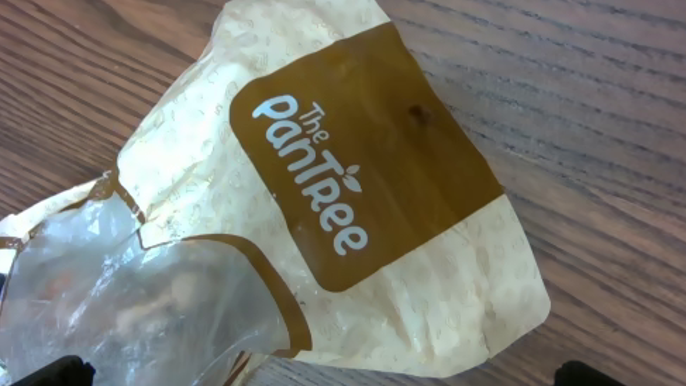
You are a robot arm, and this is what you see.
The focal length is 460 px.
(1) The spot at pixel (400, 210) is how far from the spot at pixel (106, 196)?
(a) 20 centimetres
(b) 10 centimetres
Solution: (b) 10 centimetres
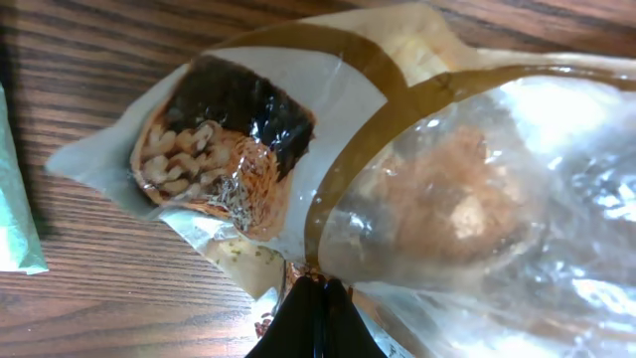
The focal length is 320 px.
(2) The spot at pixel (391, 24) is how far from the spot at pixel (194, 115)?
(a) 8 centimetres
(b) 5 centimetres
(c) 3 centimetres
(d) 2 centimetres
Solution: (b) 5 centimetres
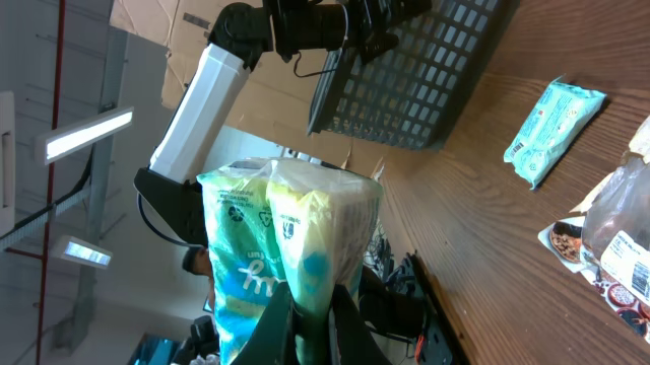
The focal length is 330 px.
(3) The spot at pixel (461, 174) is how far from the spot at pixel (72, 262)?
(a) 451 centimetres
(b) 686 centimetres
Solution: (a) 451 centimetres
